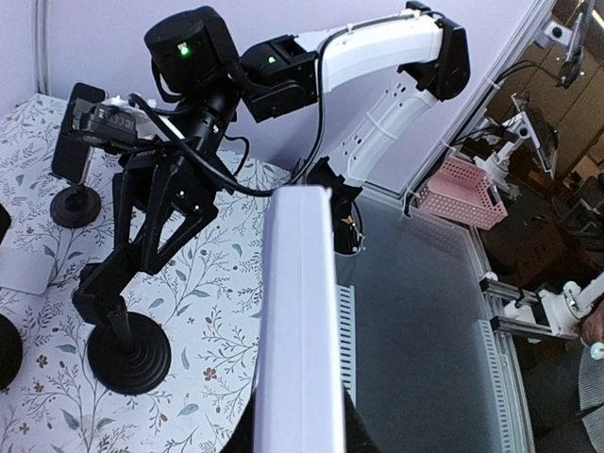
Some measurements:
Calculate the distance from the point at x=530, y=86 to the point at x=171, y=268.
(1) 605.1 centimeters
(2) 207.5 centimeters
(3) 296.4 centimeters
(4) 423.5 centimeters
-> 4
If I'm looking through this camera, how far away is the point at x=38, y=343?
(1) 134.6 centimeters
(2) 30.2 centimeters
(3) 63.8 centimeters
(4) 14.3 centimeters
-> 2
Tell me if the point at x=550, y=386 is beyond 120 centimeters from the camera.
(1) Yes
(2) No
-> 2
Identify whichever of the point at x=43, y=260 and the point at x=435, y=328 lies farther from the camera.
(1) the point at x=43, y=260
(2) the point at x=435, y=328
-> 2
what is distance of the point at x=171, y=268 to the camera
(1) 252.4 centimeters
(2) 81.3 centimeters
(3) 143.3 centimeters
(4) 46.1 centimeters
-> 4
